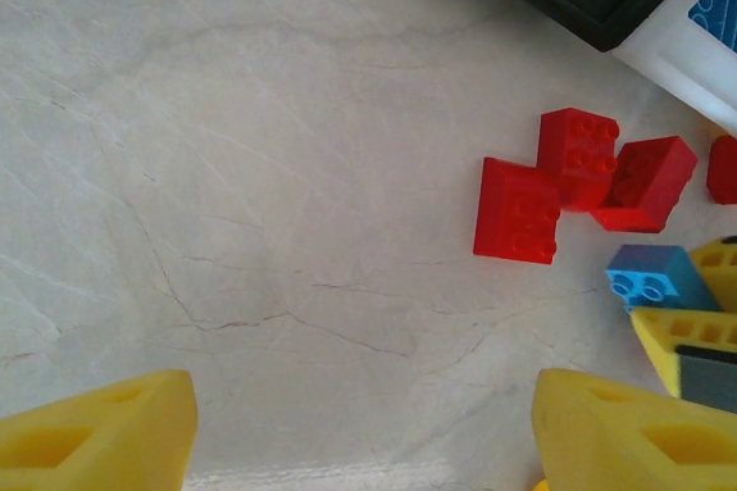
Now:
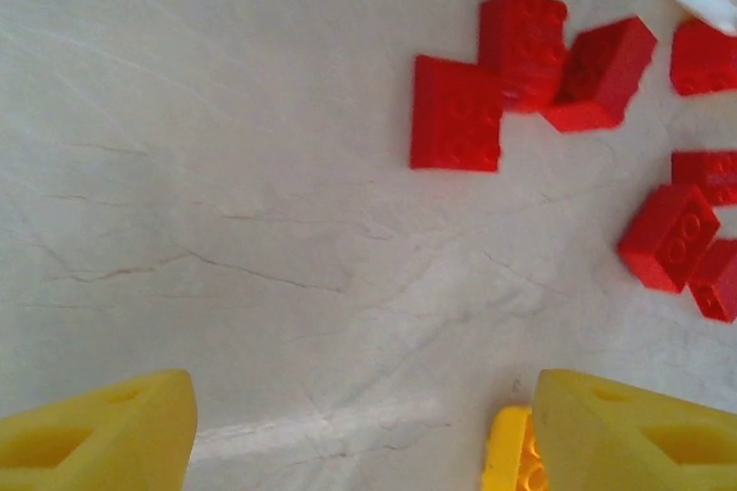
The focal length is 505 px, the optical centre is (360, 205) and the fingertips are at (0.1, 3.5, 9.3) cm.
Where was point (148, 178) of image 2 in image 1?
[262, 248]
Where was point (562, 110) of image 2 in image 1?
[610, 213]
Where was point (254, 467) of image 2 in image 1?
out of view
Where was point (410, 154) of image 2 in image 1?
[474, 242]
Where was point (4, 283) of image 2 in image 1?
[143, 326]
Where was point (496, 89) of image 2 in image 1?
[554, 191]
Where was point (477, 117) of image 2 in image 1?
[536, 215]
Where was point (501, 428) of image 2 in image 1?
out of view
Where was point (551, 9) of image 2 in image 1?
[605, 127]
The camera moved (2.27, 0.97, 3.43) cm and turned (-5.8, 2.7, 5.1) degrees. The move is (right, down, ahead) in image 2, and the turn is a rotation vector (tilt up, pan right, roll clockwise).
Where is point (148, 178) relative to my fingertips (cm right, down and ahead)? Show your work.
Match in image 1: (262, 248)
Lens distortion: small
Without the rotation = (262, 248) rotated by (5.8, -2.7, -5.1) degrees = (240, 207)
Parallax in x = 240 - 148 = 92 px
Pixels from centre = 240 - 360 = -120 px
Depth = (focal length * move right - pixels from centre * move ahead) / parallax = (505 * 2.27 - (-120) * 3.43) / 92 = (1146.35 - (-411.6)) / 92 = 1557.95 / 92 = 16.9 cm
Right of the camera = (x - centre x) * depth / focal length = (148 - 360) * 16.9 / 505 = -7.1 cm
Down from the camera = (y - centre y) * depth / focal length = (178 - 205) * 16.9 / 505 = -0.9 cm
Offset = (right, down, depth) - fingertips = (-7.1, -0.9, 16.9) - (0.1, 3.5, 9.3) = (-7.2, -4.4, 7.6) cm
Would closing now pinch that exact spot? no
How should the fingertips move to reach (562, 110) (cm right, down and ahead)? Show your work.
Match in image 1: (610, 213)
Lens distortion: small
Without the rotation = (610, 213) rotated by (5.8, -2.7, -5.1) degrees = (580, 141)
Parallax in y = 141 - 110 = 31 px
Pixels from centre = 141 - 205 = -64 px
Depth = (focal length * move down - pixels from centre * move ahead) / parallax = (505 * 0.97 - (-64) * 3.43) / 31 = (489.85 - (-219.52)) / 31 = 709.37 / 31 = 22.9 cm
Right of the camera = (x - centre x) * depth / focal length = (562 - 360) * 22.9 / 505 = 9.2 cm
Down from the camera = (y - centre y) * depth / focal length = (110 - 205) * 22.9 / 505 = -4.3 cm
Offset = (right, down, depth) - fingertips = (9.2, -4.3, 22.9) - (0.1, 3.5, 9.3) = (9.1, -7.8, 13.6) cm
Would closing now pinch that exact spot? no
